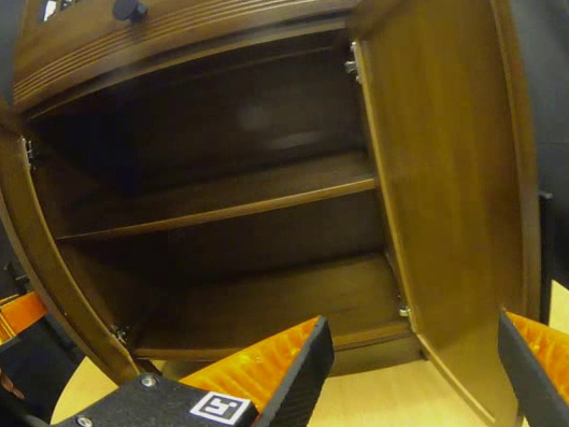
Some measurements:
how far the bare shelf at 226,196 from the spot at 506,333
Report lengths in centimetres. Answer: 47.0 cm
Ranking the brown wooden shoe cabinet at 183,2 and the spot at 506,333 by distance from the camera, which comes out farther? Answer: the brown wooden shoe cabinet at 183,2
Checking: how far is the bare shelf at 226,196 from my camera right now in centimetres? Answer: 53.9 cm
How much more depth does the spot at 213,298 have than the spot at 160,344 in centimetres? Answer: 17.8 cm
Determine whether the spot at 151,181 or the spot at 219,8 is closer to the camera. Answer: the spot at 219,8
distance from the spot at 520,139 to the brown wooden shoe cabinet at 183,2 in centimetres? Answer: 42.1 cm
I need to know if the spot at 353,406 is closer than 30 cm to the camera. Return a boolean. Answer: false
